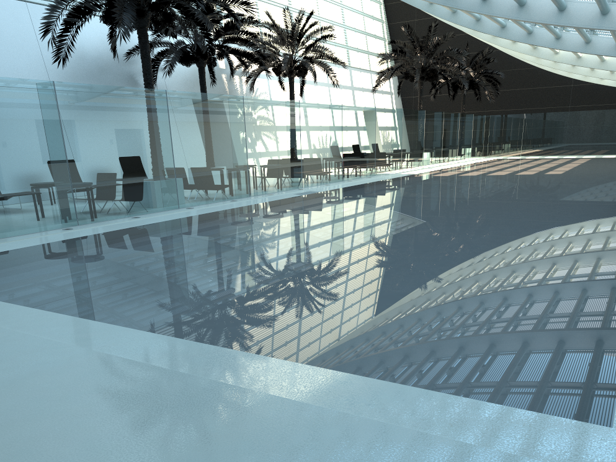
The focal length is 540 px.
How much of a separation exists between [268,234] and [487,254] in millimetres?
3839

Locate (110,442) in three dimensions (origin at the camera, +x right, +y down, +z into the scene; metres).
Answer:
(-1.04, 1.10, 2.70)

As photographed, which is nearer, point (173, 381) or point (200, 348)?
point (173, 381)

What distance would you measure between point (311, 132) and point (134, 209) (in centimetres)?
785

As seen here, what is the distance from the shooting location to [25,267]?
7.43 meters

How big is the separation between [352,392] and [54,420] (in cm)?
176

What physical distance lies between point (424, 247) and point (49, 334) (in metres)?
5.20

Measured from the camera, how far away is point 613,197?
13.2 meters

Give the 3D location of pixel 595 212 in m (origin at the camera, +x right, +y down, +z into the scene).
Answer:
(5.66, -0.35, 10.86)

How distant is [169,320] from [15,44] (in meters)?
15.7

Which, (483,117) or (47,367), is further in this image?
(483,117)

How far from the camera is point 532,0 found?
569 inches

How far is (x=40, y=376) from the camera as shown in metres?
3.59

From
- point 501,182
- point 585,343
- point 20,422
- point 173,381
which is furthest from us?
point 501,182

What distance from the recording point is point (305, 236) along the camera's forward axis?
9.17 meters

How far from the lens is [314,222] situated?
10.7m

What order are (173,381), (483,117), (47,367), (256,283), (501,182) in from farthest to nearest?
1. (483,117)
2. (501,182)
3. (256,283)
4. (47,367)
5. (173,381)

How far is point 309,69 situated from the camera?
78.9 ft

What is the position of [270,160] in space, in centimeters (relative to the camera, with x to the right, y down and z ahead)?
(-110, -202, 1662)

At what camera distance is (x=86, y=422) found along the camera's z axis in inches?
115

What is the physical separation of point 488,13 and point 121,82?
487 inches

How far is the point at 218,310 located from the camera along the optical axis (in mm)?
5132

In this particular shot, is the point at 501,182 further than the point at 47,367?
Yes
